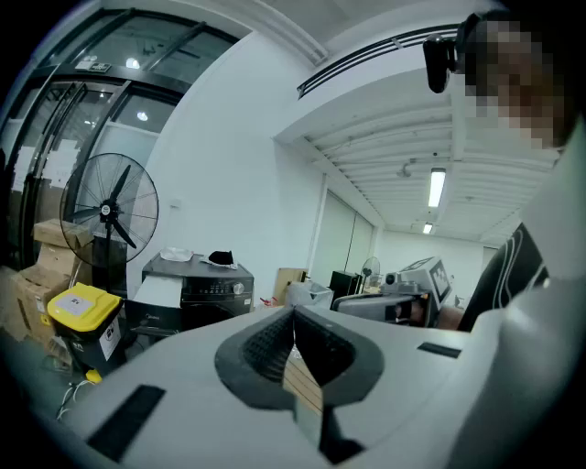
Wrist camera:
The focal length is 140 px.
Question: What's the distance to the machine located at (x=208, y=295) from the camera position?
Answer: 2.0 feet

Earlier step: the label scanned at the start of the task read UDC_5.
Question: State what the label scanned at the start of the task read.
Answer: The label read UDC_5.

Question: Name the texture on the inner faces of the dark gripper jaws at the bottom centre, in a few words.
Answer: A fine grid of small bumps

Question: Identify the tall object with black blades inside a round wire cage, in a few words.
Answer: A pedestal fan

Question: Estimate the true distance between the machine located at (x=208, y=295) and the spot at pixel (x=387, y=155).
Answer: 8.4 feet

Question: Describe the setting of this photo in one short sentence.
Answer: It is an indoor room with white walls and glass doors on the left.

